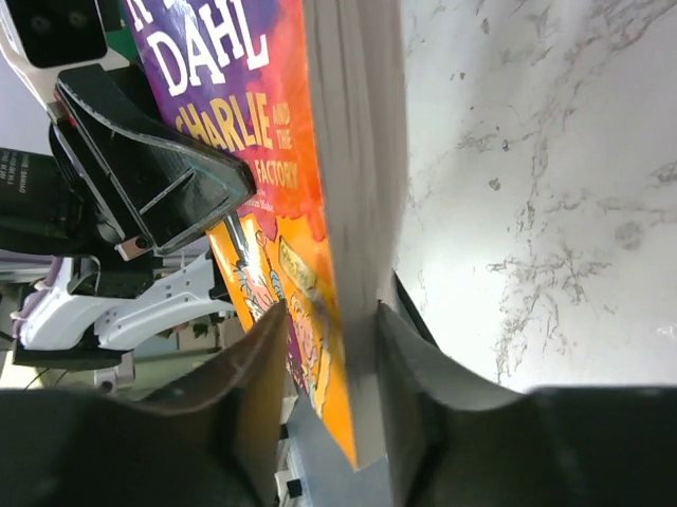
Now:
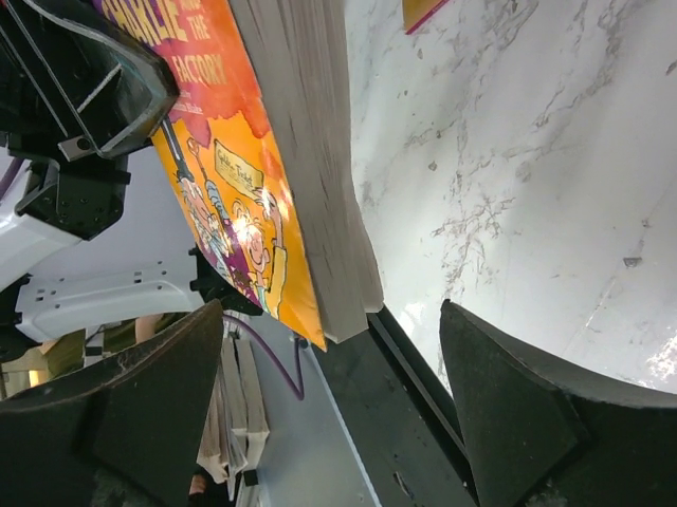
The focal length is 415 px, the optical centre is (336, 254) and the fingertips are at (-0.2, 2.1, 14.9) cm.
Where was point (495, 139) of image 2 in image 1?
[590, 178]
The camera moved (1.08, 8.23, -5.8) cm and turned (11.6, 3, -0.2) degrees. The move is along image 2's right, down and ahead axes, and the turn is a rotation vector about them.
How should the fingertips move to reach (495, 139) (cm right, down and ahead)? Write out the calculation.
In image 1: (590, 178)
Lens distortion: small
Without the rotation = (590, 178) rotated by (-11.6, -3, 0.2) degrees = (557, 265)
Disparity in y = 265 - 139 = 126 px
Pixels from centre = 265 - 254 = 11 px
Depth = (focal length · move down - pixels from centre · move ahead) / disparity = (415 · 8.23 - 11 · (-5.8)) / 126 = (3415.45 - (-63.8)) / 126 = 3479.25 / 126 = 27.6 cm
Right of the camera = (x - centre x) · depth / focal length = (495 - 336) · 27.6 / 415 = 10.6 cm
Down from the camera = (y - centre y) · depth / focal length = (139 - 254) · 27.6 / 415 = -7.6 cm
Offset = (right, down, depth) - fingertips = (10.6, -7.6, 27.6) - (-0.2, 2.1, 14.9) = (10.8, -9.7, 12.7) cm
Would closing now pinch that exact spot? no
